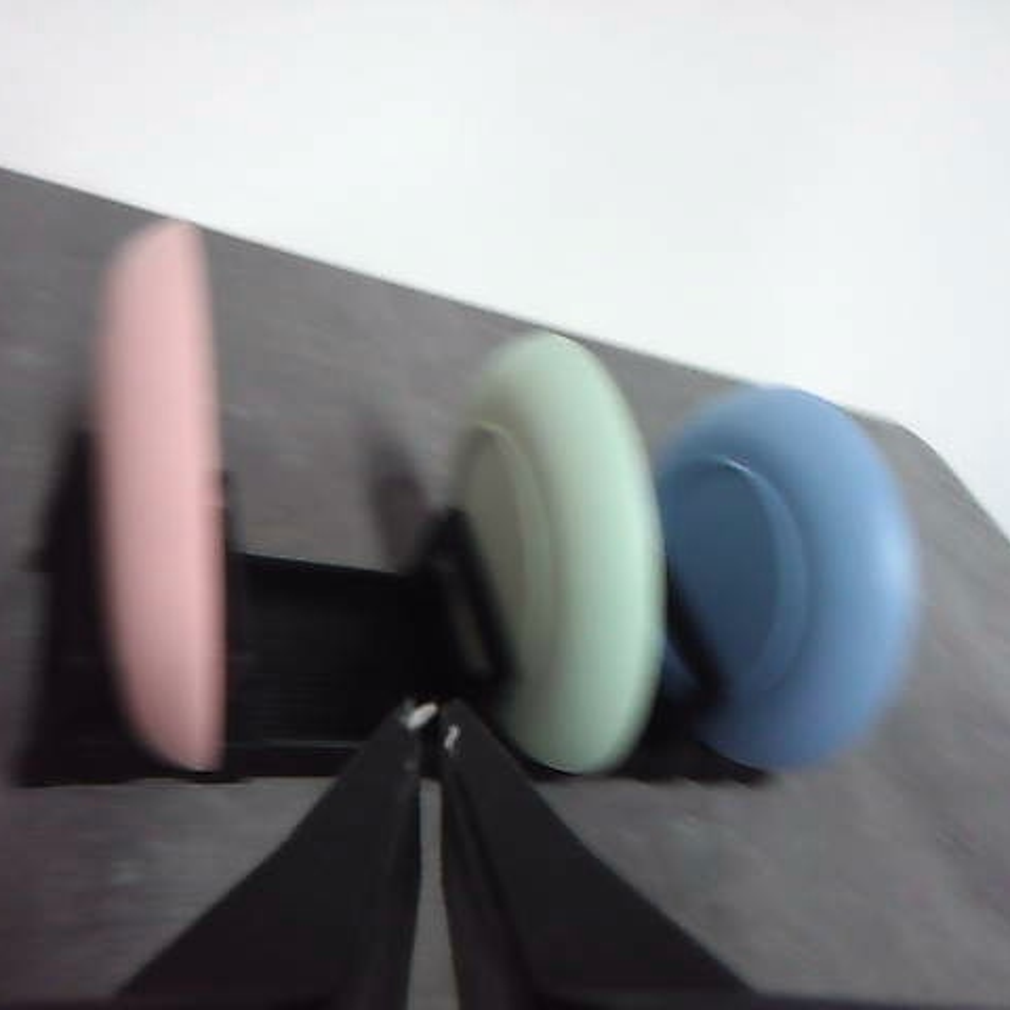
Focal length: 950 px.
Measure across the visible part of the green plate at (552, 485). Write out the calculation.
Actual size ≈ 18.4 cm
Edges: (525, 338), (602, 769)
Size in the image = √((602 − 525)² + (769 − 338)²) = 438 px
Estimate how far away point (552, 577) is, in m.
0.363
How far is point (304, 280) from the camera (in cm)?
73.0
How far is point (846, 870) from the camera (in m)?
0.544
